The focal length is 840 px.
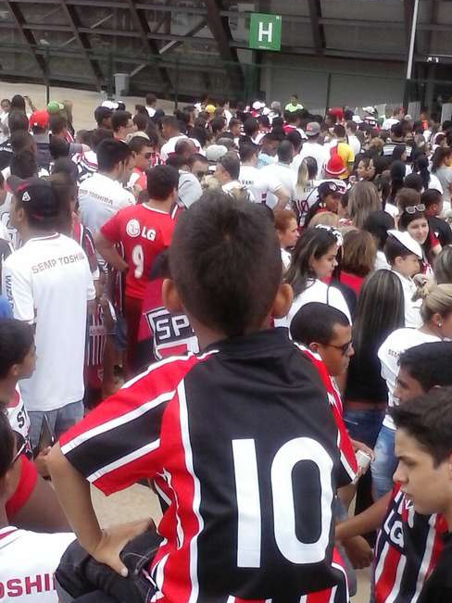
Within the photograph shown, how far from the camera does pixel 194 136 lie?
1137 centimetres

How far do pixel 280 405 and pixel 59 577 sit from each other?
68 cm

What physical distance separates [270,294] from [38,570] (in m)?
0.94

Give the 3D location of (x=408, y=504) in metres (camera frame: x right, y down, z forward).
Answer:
(0.54, 0.60, 2.43)

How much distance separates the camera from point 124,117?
984cm

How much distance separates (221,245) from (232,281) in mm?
73

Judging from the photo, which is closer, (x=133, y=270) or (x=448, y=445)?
(x=448, y=445)

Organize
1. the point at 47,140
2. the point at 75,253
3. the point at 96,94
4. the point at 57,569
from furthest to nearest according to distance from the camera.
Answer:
the point at 96,94
the point at 47,140
the point at 75,253
the point at 57,569

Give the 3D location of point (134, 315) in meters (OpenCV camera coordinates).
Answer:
(-0.63, 0.10, 5.89)

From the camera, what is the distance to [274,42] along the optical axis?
2538 cm

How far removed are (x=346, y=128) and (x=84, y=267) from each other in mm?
10779

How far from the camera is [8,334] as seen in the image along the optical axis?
3565mm

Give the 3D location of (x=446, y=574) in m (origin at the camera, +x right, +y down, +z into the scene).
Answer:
(0.52, 0.65, 1.92)

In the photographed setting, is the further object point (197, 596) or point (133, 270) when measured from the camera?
point (133, 270)

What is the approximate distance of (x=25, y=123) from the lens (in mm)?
8610

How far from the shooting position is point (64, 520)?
8.36ft

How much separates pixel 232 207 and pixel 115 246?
4.14m

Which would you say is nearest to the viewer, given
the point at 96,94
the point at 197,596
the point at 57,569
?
the point at 197,596

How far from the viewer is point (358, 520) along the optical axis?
9.88 feet

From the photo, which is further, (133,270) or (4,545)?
(133,270)

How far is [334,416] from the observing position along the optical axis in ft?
5.78

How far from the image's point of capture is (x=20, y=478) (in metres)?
2.49

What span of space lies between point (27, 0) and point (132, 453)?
32031 millimetres
